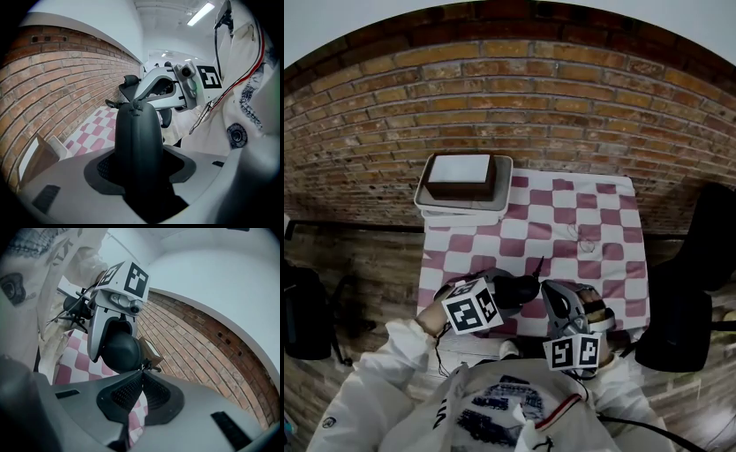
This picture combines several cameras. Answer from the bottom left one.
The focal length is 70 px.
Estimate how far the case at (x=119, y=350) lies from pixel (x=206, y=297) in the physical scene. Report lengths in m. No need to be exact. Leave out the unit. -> 0.63
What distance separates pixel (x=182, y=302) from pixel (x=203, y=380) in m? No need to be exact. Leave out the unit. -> 0.71
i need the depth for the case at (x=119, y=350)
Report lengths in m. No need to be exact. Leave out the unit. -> 0.11
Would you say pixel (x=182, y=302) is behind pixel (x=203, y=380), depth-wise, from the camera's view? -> yes
